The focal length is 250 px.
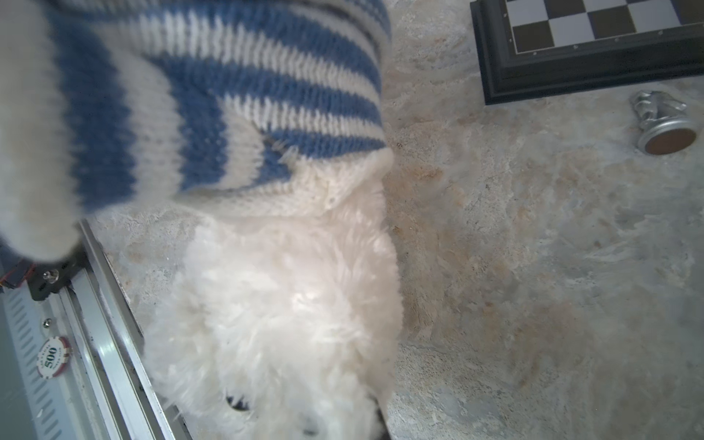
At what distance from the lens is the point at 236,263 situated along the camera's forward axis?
0.090 meters

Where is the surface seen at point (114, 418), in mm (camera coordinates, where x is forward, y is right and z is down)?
(247, -225, 170)

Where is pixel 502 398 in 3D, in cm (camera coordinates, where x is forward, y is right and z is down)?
(18.5, 12.3, 11.3)

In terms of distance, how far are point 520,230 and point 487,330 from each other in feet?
0.274

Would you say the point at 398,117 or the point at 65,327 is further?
the point at 65,327

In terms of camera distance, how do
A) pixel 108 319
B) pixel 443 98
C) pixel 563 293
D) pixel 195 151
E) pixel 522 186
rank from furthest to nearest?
pixel 108 319, pixel 443 98, pixel 522 186, pixel 563 293, pixel 195 151

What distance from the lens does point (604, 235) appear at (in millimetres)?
196

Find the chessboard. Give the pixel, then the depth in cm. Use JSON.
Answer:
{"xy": [590, 23], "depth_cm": 20.1}

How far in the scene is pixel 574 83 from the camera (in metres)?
0.223

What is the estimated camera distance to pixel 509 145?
0.750 ft

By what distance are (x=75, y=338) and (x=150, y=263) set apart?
0.112 m

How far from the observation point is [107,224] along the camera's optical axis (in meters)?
0.314

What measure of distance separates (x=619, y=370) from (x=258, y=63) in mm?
278

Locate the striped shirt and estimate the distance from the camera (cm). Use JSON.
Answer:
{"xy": [228, 95], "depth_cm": 6.3}

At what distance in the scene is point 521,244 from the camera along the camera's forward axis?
0.680 feet

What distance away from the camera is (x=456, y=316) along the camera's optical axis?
0.672 ft

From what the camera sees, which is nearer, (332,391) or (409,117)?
(332,391)

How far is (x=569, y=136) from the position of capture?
0.220 metres

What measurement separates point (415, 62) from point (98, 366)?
46.2 centimetres
